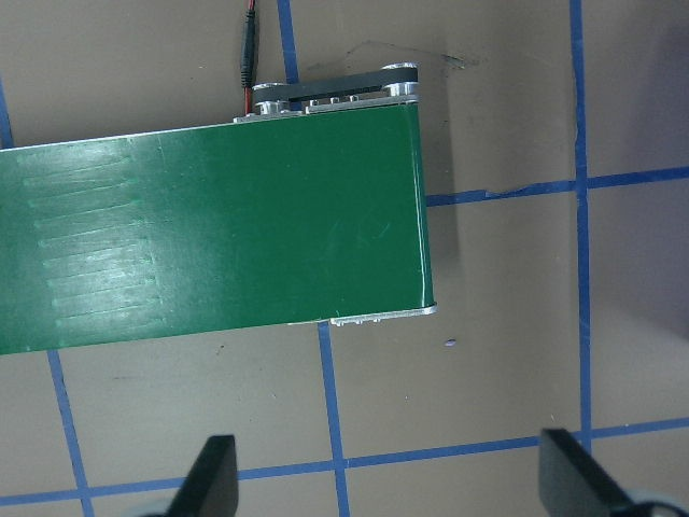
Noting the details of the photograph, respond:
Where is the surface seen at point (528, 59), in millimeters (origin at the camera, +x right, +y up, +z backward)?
(148, 163, -415)

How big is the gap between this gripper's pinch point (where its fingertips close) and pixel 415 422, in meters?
0.33

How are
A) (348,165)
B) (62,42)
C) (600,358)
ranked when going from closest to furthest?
(348,165) < (62,42) < (600,358)

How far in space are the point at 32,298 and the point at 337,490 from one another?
1.042ft

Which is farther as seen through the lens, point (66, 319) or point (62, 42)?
point (62, 42)

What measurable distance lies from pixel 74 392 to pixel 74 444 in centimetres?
5.2

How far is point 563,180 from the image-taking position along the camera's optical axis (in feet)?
1.42

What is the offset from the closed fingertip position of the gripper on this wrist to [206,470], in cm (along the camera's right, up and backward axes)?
(-4.7, 0.7, 3.7)

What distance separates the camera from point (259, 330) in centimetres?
45.0

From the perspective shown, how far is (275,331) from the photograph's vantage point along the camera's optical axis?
0.45 meters

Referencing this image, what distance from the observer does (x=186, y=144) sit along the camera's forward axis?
0.36m

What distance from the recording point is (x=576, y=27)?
1.349 feet

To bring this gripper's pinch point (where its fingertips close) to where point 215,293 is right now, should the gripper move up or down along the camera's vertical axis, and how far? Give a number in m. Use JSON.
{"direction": "up", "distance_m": 0.031}

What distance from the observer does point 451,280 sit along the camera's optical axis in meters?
0.45

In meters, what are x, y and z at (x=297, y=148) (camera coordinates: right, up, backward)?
(-0.039, 0.077, -0.359)

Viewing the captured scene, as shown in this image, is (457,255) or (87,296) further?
(457,255)

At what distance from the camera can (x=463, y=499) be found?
486mm

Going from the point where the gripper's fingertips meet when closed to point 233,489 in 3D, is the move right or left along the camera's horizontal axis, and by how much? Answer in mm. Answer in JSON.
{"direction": "left", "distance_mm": 45}

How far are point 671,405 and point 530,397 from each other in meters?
0.14

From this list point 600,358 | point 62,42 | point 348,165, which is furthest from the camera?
point 600,358

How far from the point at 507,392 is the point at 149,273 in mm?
334

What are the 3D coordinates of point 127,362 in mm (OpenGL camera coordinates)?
(-203, -97, -452)

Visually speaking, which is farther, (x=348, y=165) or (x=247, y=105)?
(x=247, y=105)

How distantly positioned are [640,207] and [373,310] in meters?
0.26

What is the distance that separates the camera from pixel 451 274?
445 mm

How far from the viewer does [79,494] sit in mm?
475

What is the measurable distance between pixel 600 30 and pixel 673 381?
0.33 m
